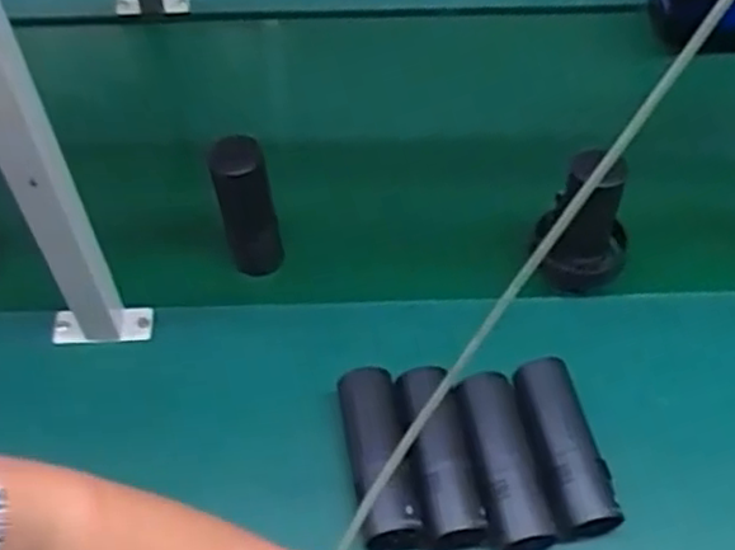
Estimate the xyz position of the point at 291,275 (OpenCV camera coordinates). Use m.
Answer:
(-0.083, 0.000, 0.929)

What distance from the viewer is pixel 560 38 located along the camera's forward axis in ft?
4.180

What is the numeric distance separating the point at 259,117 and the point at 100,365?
0.678 metres

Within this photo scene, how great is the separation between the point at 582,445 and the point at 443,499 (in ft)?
0.458

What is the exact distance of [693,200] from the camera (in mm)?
1015

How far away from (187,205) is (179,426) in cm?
23.7

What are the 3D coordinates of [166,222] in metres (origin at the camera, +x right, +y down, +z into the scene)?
(-0.214, -0.055, 0.911)

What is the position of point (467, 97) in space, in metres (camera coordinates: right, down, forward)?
(0.153, -0.272, 1.323)

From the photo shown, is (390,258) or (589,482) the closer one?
(589,482)

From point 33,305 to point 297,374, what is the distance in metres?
0.306

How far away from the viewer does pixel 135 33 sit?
122.6cm

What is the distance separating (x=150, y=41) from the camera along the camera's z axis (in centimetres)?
123.9

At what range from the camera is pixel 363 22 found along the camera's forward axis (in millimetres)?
1200

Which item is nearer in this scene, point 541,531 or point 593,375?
point 541,531

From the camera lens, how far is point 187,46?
127.4 cm

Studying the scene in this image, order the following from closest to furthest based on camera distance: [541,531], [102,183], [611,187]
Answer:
[541,531] → [611,187] → [102,183]

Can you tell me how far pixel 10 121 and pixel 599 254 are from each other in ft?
1.922

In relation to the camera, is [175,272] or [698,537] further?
[175,272]

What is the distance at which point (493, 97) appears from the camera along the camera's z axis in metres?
1.323

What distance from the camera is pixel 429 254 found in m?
0.966

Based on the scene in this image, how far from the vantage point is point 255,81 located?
1395 mm

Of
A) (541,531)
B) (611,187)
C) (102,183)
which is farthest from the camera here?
(102,183)

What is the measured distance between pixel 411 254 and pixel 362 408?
0.660 ft
